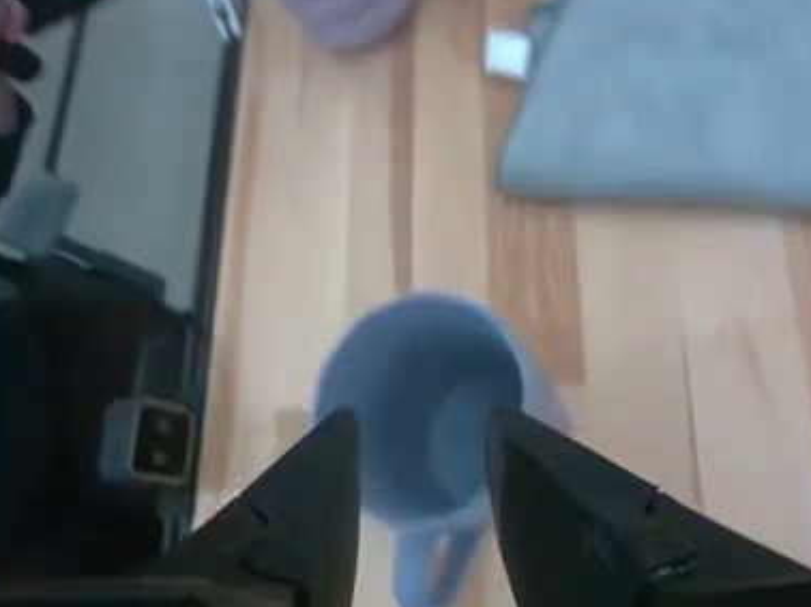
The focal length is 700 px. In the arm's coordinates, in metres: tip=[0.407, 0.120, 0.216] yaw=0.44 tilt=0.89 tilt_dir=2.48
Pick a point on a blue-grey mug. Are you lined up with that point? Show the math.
Blue-grey mug: at (417, 406)
Going straight down, the gripper lands at: (644, 544)
Error right in the image ≈ -0.088 m
Error up in the image ≈ 0.066 m
Image right, in the arm's axes = (cos(yaw), sin(yaw)) = (cos(0.44), sin(0.44)) = (0.905, 0.426)
Image up, in the arm's axes = (-sin(yaw), cos(yaw)) = (-0.426, 0.905)
Move = error right × image right + error up × image up = -0.088 × (0.905, 0.426) + 0.066 × (-0.426, 0.905) = (-0.108, 0.022) m
Target = tip + move = (0.407, 0.120) + (-0.108, 0.022) = (0.299, 0.142) m
Length of the move = √((-0.108)² + 0.022²) = 0.110 m
Lined up (within 0.02 m)? 0.110 ≥ 0.02, so no
